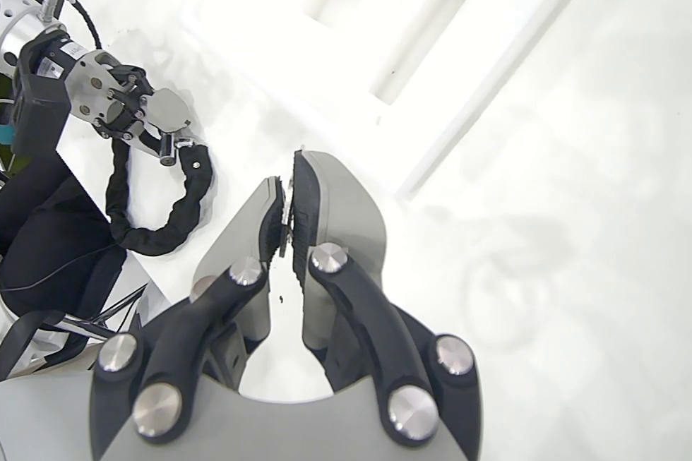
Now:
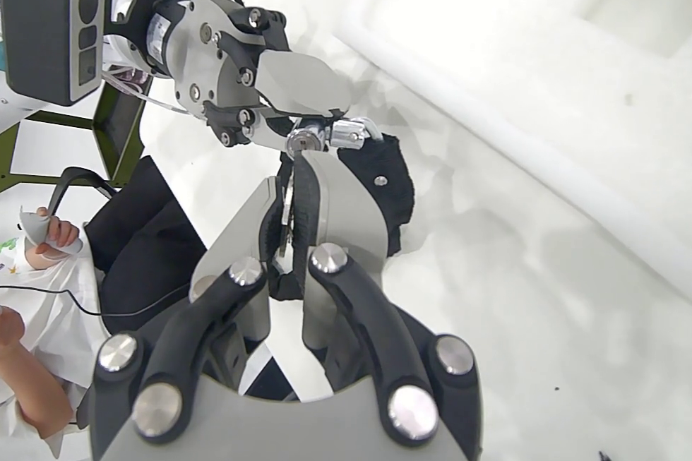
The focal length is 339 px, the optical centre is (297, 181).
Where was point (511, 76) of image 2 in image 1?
[275, 49]
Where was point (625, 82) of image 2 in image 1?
[326, 49]
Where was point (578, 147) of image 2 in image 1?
[305, 88]
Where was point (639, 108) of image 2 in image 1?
[331, 63]
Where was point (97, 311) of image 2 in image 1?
out of view
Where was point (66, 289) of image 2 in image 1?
out of view
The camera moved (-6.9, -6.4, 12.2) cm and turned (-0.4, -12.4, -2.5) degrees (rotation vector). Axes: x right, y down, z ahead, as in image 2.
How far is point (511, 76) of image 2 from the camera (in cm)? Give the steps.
Match in image 1: (275, 49)
Lens distortion: too large to triangulate
Estimated depth ≈ 18.3 cm
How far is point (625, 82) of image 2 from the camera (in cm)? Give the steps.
Match in image 1: (326, 49)
Lens distortion: too large to triangulate
Estimated depth ≈ 14.9 cm
